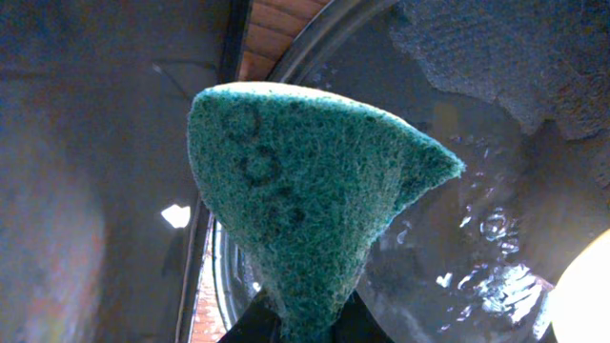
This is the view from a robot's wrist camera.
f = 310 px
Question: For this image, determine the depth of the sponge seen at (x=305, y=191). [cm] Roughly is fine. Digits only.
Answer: 7

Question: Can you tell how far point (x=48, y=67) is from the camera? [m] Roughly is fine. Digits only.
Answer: 0.14

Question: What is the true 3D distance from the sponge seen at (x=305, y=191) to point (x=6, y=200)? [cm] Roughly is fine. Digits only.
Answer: 17

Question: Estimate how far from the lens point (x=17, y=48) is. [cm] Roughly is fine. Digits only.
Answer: 13

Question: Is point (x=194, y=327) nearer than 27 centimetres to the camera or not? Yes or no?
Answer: Yes

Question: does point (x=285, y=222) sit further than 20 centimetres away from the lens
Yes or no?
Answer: No

